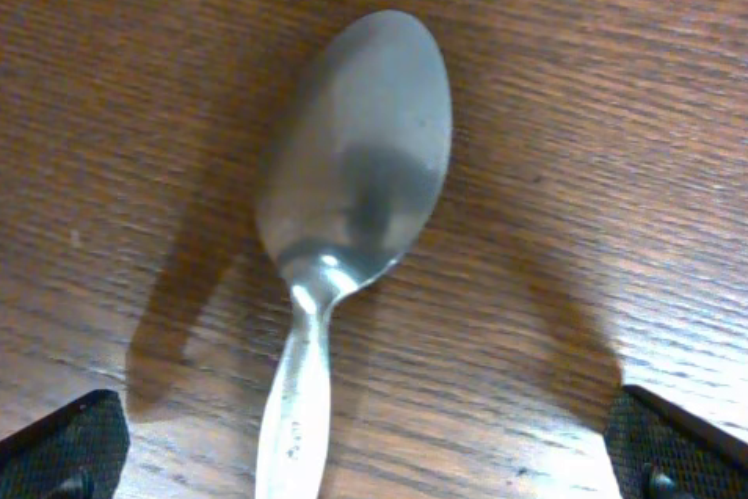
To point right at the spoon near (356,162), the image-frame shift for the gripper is up.
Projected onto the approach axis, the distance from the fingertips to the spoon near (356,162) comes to 5 mm.
